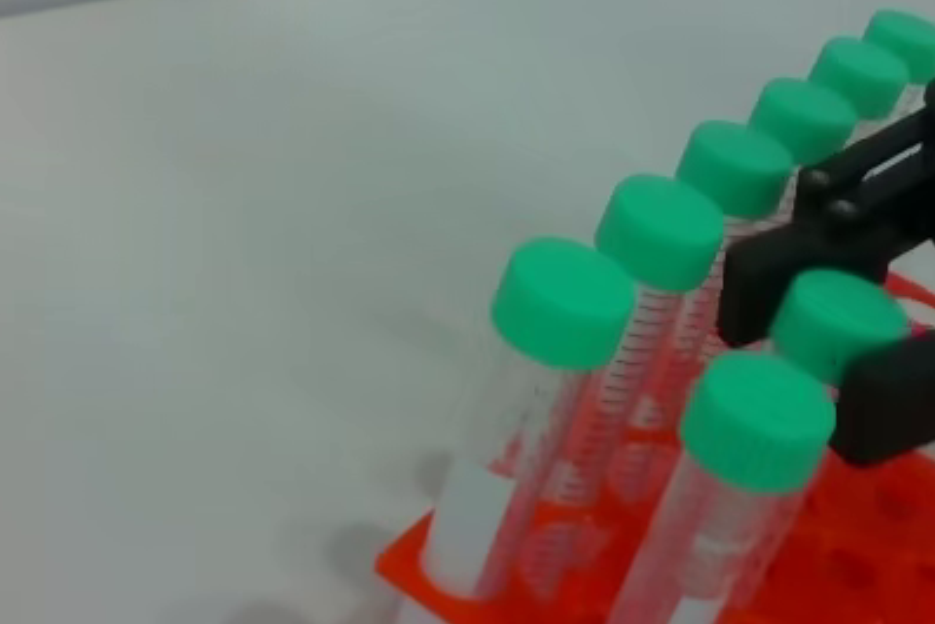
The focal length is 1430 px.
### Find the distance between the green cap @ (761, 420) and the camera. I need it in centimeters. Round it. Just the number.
20

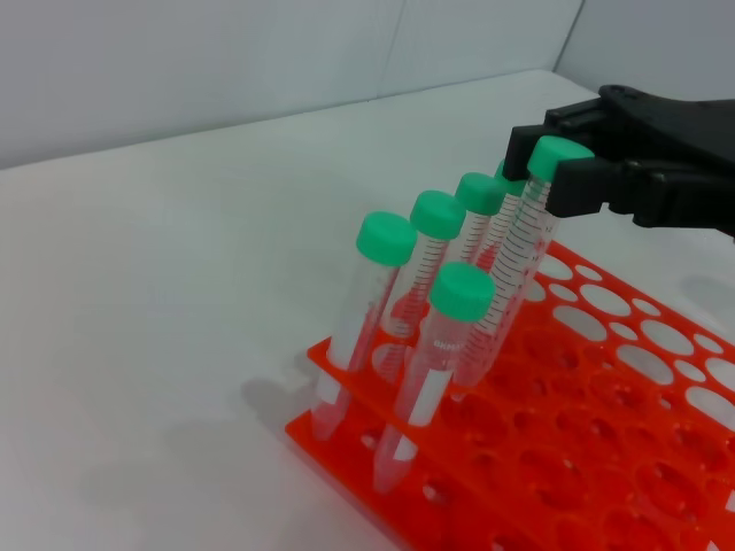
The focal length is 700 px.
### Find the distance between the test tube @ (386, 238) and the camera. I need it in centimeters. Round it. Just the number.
23

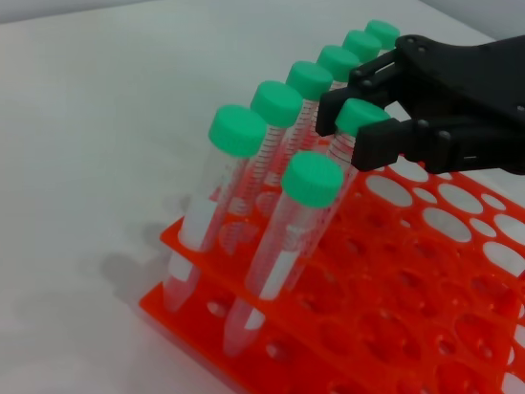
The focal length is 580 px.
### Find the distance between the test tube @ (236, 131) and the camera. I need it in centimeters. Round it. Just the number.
21

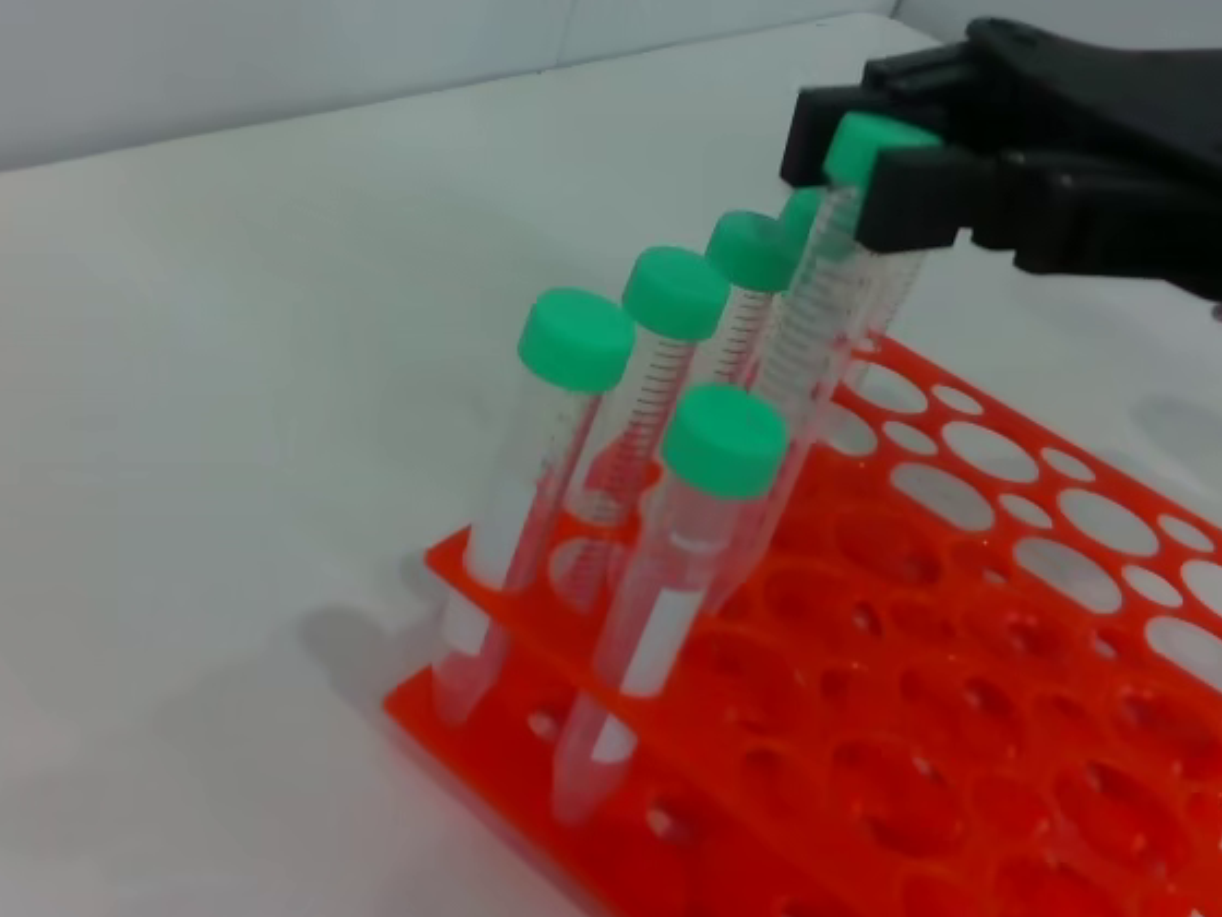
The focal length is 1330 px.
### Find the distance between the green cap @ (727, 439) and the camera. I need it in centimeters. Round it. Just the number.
22

